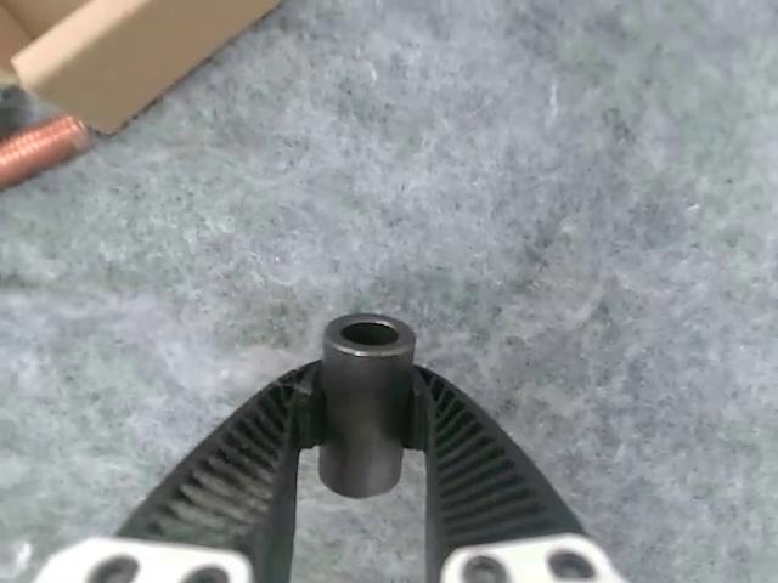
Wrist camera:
the dark sleeve at (x=366, y=419) physical width (cm) = 1.7
the dark sleeve at (x=366, y=419) length estimate (cm) = 4.1
the cardboard box at (x=135, y=50) ↔ the copper bolt at (x=43, y=148) distance (cm) = 4.1
